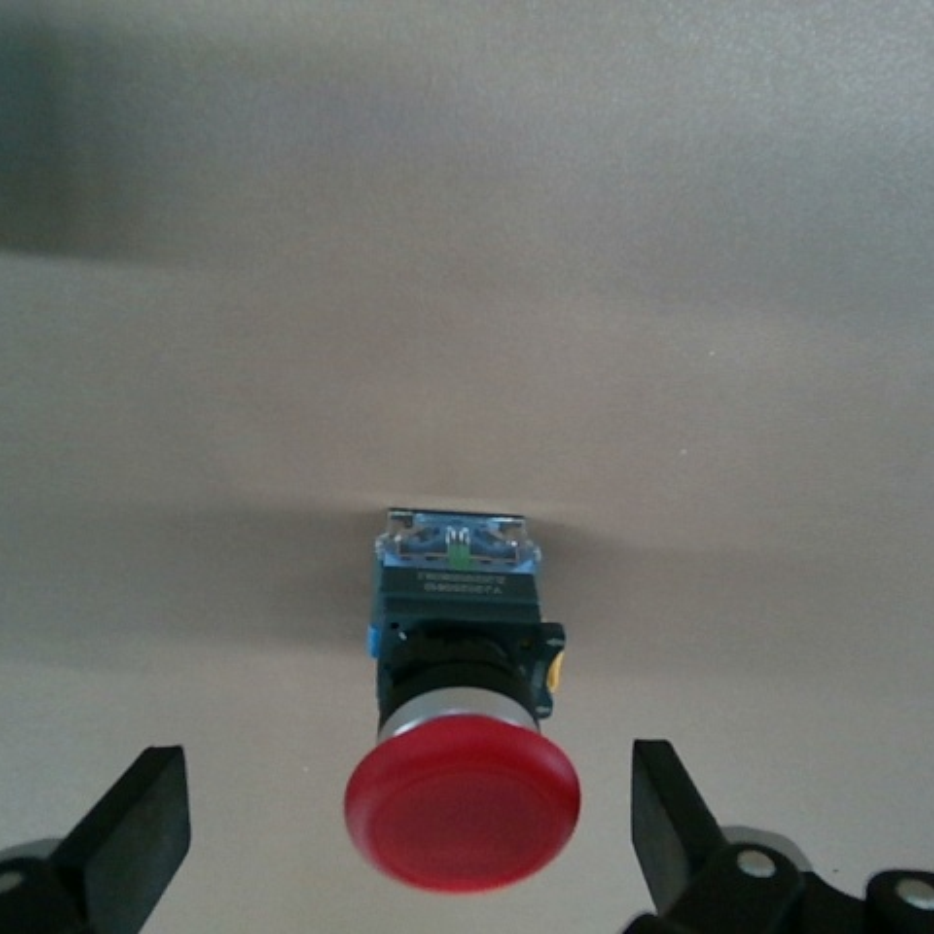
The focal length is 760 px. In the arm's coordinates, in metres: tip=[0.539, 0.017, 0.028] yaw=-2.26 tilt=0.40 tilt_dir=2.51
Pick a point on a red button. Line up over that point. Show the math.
Red button: pixel (466, 802)
Spot straight below the gripper: (414, 760)
Offset right in the picture ≈ 0.011 m
Offset up in the picture ≈ 0.025 m, ignoring height (the point only appears below the landing spot because of the viewpoint)
Picture right, in the arm's axes = (cos(yaw), sin(yaw)) = (cos(-2.26), sin(-2.26)) = (-0.636, -0.772)
Picture up, in the arm's axes = (-sin(yaw), cos(yaw)) = (0.772, -0.636)
Move = offset right · picture right + offset up · picture up = 0.011 · (-0.636, -0.772) + 0.025 · (0.772, -0.636) = (0.012, -0.024) m
Goal = tip + move = (0.539, 0.017) + (0.012, -0.024) = (0.551, -0.007) m
Length of the move = √(0.012² + (-0.024)²) = 0.027 m
Already lined up (within 0.02 m)? 0.027 ≥ 0.02, so no
